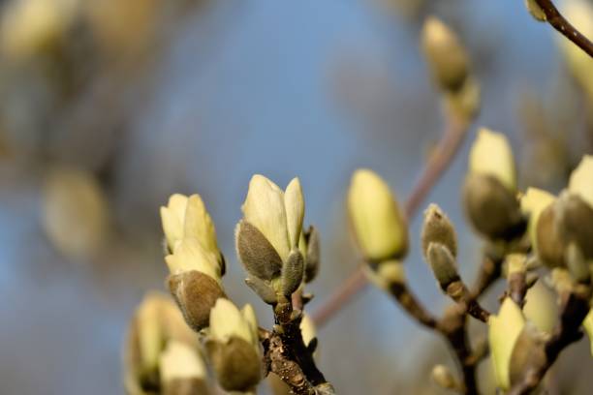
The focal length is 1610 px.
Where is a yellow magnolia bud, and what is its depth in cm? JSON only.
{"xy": [376, 217], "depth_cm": 44.5}
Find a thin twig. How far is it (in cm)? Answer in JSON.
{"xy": [411, 210], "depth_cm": 55.4}
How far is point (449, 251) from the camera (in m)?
0.423
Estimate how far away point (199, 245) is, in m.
0.413
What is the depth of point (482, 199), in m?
0.405
